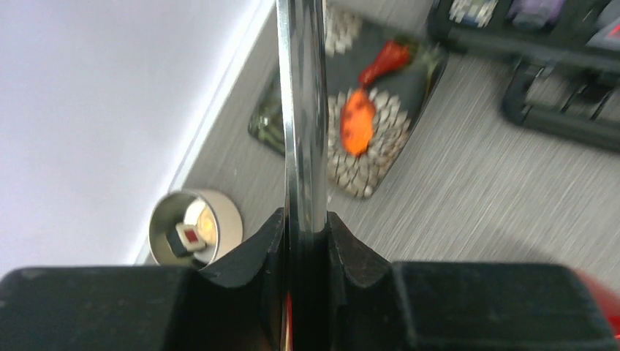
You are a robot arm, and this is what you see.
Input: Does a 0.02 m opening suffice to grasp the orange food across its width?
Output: no
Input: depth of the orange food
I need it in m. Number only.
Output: 0.371
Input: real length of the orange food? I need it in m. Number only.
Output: 0.080
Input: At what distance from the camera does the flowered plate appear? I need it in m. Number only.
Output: 0.384
